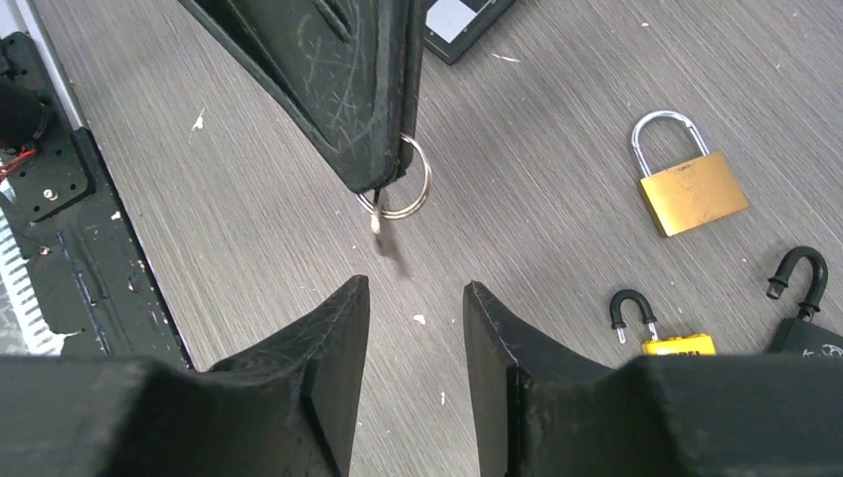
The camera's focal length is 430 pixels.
Moving sideways, through which edge could the brass padlock seen at <692, 193> leave the frame after the shorter trip: right or left? Right
Suppose the photo is turned upside down. Does the black padlock seen at <800, 338> end up nearer the top than the brass padlock seen at <692, 193>? Yes
Starting from the centre of the picture, which direction leads toward the brass padlock seen at <692, 193>, right or left? Right
If the black padlock seen at <800, 338> were slid sideways to the nearer side edge of the photo, which edge would it reach, right or left? Right
